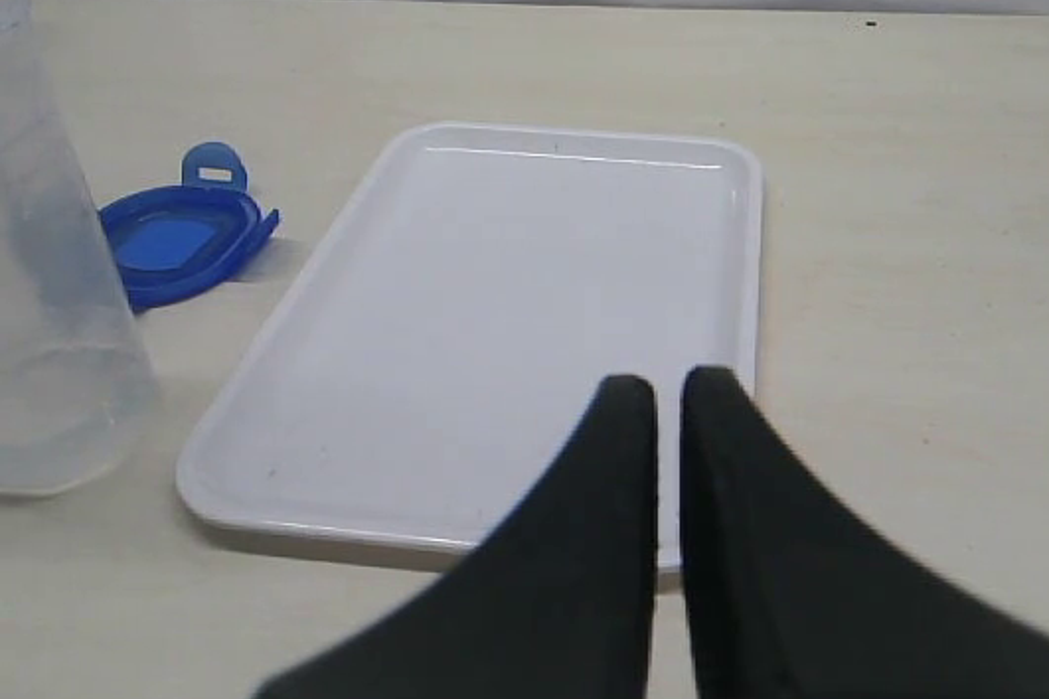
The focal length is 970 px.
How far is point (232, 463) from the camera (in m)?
0.362
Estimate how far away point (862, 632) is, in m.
0.061
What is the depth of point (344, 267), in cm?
45.5
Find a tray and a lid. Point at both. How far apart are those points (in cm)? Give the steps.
Tray: at (496, 316), depth ≈ 42.9 cm
Lid: at (180, 241), depth ≈ 47.0 cm
Offset in the image plane ≈ 16.0 cm
Depth offset = 47.0 - 42.9 = 4.1 cm
Distance = √(offset in the image plane² + depth offset²) = √(16.0² + 4.1²) = 16.5 cm
